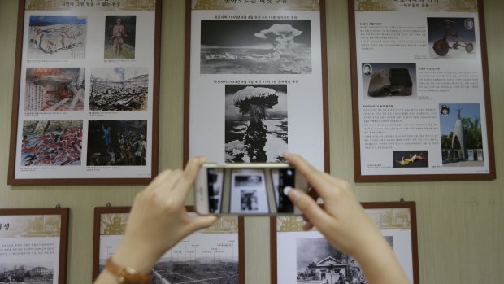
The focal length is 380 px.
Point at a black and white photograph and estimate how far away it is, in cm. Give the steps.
Position in the image: (255, 46)
Edges: (201, 46), (310, 47)
Size in the image = √((310 - 201)² + (47 - 46)²) = 109 px
Real size ≈ 35.4 cm
Distance = focal length × real size / size in the image = 380 × 35.4 / 109 = 123.4 cm
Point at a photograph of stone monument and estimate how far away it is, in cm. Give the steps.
Position in the image: (461, 135)
Edges: (458, 103), (464, 166)
Size in the image = √((464 - 458)² + (166 - 103)²) = 63 px
Real size ≈ 20.4 cm
Distance = focal length × real size / size in the image = 380 × 20.4 / 63 = 123.0 cm
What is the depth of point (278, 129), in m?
1.20
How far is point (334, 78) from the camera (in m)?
1.24
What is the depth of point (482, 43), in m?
1.27
